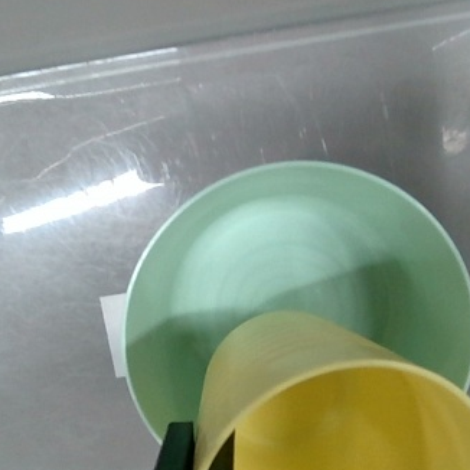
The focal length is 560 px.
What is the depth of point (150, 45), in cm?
21.0
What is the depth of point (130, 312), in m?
0.21
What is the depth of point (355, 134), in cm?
22.0
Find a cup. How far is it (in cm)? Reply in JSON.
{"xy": [374, 449], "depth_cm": 19.7}
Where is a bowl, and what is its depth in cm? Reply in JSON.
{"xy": [287, 261], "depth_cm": 22.8}
